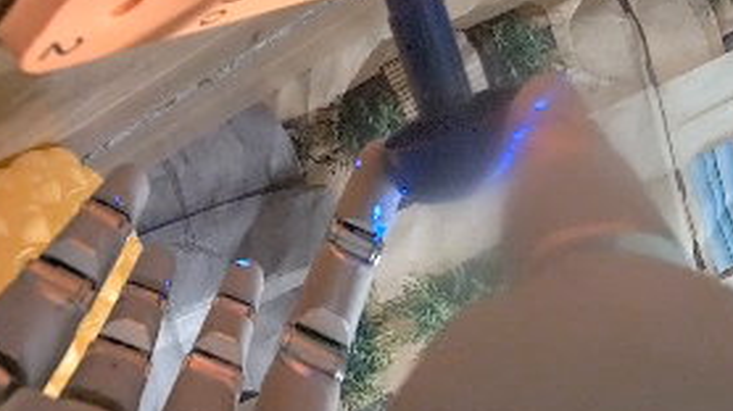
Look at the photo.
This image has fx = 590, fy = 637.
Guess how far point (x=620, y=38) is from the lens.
~67.8 centimeters.
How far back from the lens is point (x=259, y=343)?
~59.7 centimeters.
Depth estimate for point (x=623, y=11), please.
~68.0 centimeters.
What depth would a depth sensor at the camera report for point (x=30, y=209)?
~20.7 centimeters.
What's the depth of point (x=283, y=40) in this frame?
~36.2 centimeters.
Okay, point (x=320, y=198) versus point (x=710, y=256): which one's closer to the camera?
Point (x=320, y=198).
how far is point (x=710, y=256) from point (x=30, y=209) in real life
~69.9 centimeters.
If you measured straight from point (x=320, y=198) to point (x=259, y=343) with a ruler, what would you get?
~15.3 centimeters.
